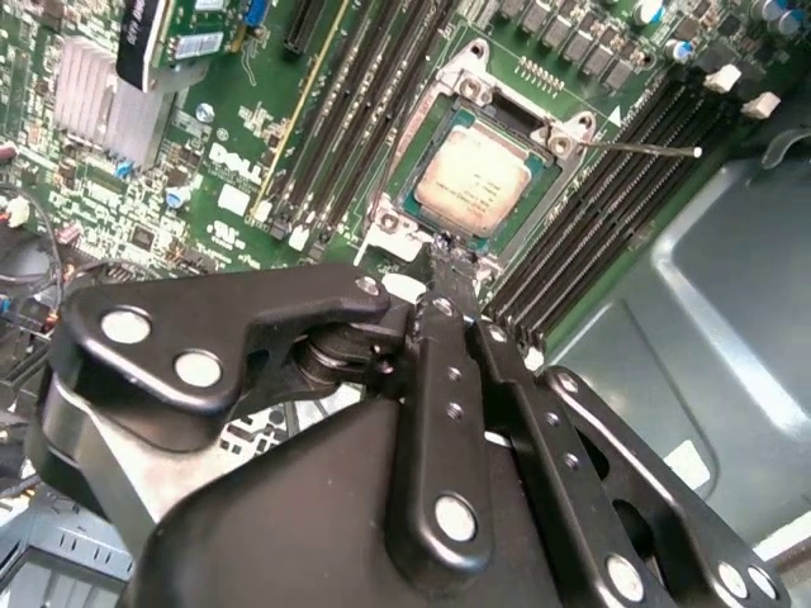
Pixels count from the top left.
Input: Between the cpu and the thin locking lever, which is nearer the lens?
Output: The thin locking lever
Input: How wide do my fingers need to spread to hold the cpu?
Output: ~43 mm
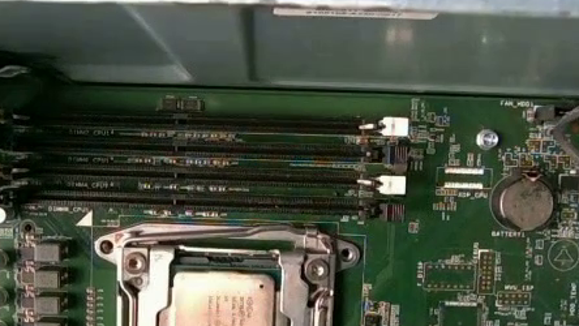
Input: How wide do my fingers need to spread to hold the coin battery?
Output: ~23 mm
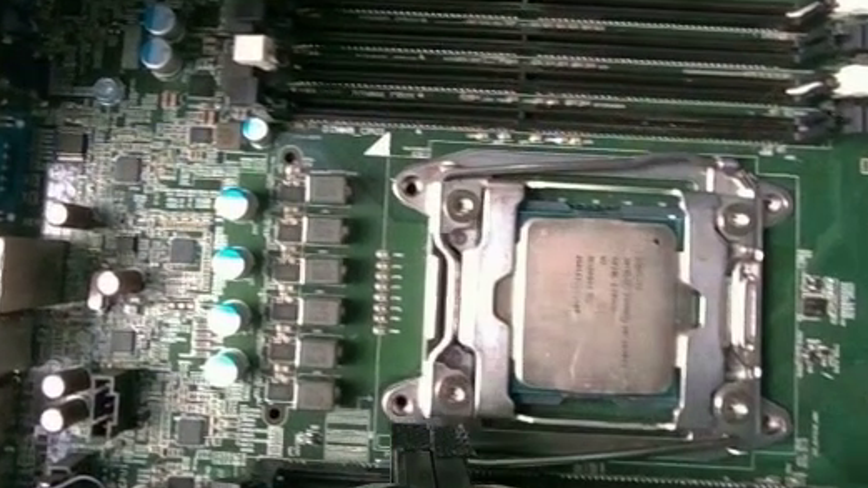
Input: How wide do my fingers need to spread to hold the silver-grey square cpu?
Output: ~45 mm
